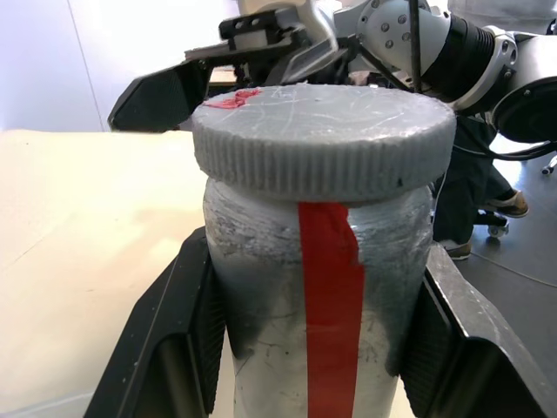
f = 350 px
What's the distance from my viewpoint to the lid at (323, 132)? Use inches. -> Depth: 2.2 inches.
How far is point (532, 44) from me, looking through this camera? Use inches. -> I'd say 9.5 inches.
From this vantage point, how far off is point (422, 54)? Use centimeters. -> That's 23.8 centimeters.
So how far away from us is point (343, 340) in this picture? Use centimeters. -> Somewhere near 6.4 centimeters.
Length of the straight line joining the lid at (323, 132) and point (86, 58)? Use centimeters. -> 103.7 centimeters or so.
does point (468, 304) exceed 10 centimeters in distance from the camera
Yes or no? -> No.
